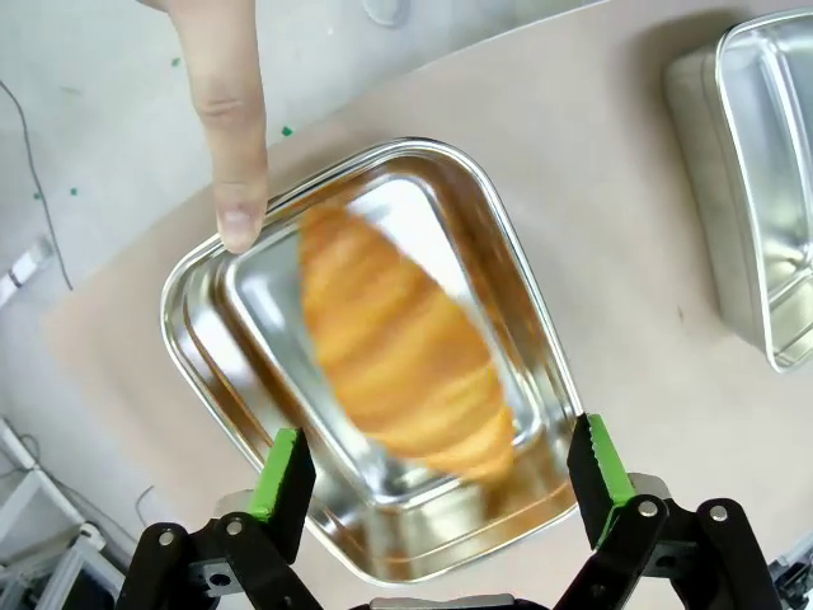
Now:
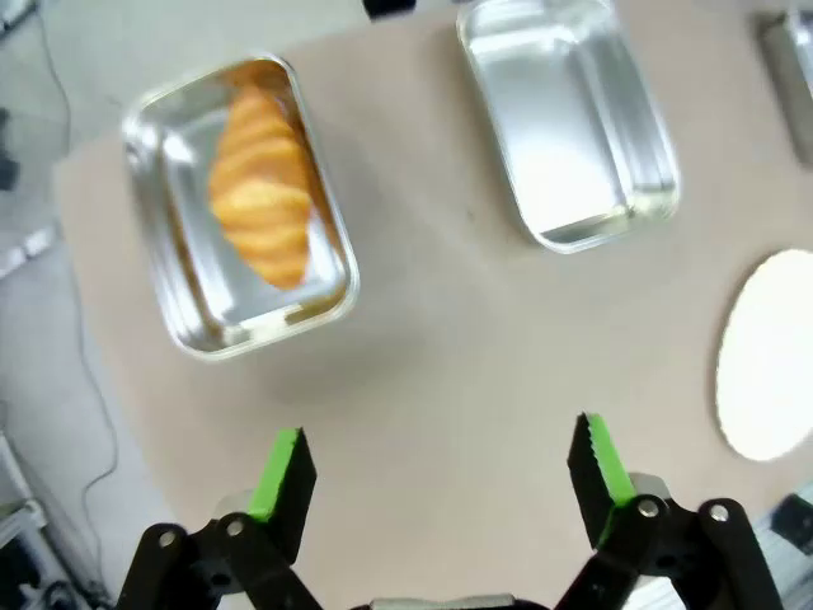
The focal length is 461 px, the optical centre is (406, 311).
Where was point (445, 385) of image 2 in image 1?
hidden
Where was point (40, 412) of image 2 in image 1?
[71, 437]
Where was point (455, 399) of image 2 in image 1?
hidden
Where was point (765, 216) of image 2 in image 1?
out of view
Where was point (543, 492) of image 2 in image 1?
hidden
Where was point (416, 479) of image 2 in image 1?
hidden
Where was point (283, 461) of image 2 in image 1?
on the gripper
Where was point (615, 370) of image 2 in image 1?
[775, 426]
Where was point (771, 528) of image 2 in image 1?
out of view
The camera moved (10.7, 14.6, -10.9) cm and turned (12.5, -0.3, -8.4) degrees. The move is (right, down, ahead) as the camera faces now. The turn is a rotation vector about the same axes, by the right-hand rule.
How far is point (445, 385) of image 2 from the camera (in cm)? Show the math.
Same point in image 1: hidden, so can't triangulate
Depth by eye: about 34.8 cm
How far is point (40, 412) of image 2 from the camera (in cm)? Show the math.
Same point in image 1: (71, 437)
Lens distortion: too large to triangulate
Depth by eye: about 117.7 cm
